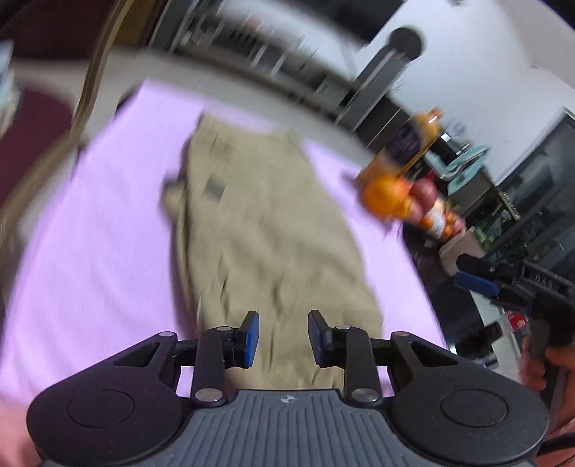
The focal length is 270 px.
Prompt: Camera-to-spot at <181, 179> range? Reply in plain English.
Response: The camera sees the spot at <181, 179> at a depth of 13.2 inches.

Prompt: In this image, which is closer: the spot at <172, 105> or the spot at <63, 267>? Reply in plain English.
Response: Of the spot at <63, 267> and the spot at <172, 105>, the one nearer the lens is the spot at <63, 267>.

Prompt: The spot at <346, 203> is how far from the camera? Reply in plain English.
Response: Seen from the camera, the spot at <346, 203> lies at a depth of 21.4 inches.

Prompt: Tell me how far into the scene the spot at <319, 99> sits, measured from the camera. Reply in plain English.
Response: From the look of it, the spot at <319, 99> is 87.5 inches from the camera.

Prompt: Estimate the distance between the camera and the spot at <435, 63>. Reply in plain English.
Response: The distance from the camera to the spot at <435, 63> is 74.5 inches.

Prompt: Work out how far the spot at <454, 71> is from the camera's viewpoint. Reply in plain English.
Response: In camera coordinates, the spot at <454, 71> has a depth of 75.9 inches.

